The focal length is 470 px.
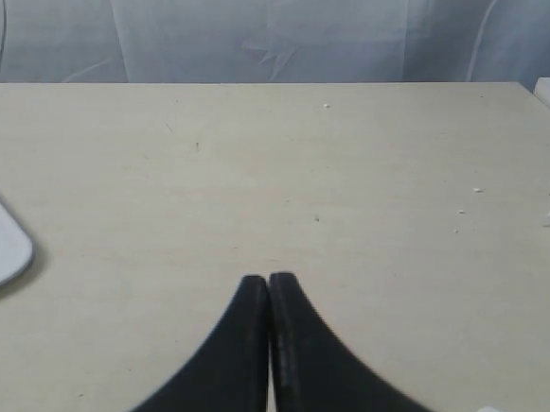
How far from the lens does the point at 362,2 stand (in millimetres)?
663

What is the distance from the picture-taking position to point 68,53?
720 millimetres

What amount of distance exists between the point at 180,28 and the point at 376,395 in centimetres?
70.7

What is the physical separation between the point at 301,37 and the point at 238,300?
65.5cm

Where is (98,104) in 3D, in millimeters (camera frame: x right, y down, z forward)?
(-224, -130, 587)

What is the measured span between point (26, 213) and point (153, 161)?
0.423 feet

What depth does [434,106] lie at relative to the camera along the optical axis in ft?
1.93

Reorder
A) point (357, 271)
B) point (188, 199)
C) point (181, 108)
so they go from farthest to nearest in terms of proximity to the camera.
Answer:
point (181, 108), point (188, 199), point (357, 271)

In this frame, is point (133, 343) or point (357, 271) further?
point (357, 271)

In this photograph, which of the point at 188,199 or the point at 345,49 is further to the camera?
the point at 345,49

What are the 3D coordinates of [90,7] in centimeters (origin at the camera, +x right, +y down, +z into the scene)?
(-27.3, -29.4, 67.6)

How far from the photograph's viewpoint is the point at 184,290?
1.143 feet

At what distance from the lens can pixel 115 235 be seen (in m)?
0.39

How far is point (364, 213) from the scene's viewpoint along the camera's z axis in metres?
0.42

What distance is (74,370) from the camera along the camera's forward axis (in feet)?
0.97

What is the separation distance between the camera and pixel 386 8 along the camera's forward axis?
66.8 centimetres

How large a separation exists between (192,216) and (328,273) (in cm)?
13.3

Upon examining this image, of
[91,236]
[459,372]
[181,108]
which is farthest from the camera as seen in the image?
[181,108]

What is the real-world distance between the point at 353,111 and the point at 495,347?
1.114 ft

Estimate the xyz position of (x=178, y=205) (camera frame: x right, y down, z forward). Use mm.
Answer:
(-89, 0, 427)

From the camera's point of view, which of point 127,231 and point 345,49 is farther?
point 345,49

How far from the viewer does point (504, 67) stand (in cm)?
71.6

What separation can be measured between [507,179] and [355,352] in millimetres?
262
